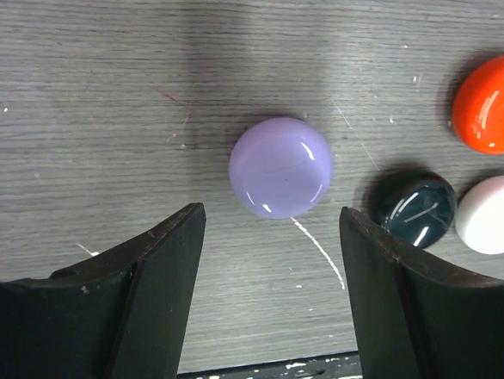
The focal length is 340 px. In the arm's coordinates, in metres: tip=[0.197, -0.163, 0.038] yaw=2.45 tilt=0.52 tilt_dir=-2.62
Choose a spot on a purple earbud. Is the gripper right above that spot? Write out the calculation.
Purple earbud: pixel (281, 158)
Where the gripper would land: (267, 205)
Offset right in the picture ≈ 0.006 m
Offset up in the picture ≈ 0.022 m
Picture right, in the arm's axes = (cos(yaw), sin(yaw)) = (cos(2.45), sin(2.45)) = (-0.770, 0.638)
Picture up, in the arm's axes = (-sin(yaw), cos(yaw)) = (-0.638, -0.770)
Move = offset right · picture right + offset up · picture up = 0.006 · (-0.770, 0.638) + 0.022 · (-0.638, -0.770) = (-0.019, -0.013) m
Target = tip + move = (0.197, -0.163) + (-0.019, -0.013) = (0.178, -0.176) m
Distance to move = √((-0.019)² + (-0.013)²) = 0.023 m
Lined up (within 0.02 m)? 0.023 ≥ 0.02, so no
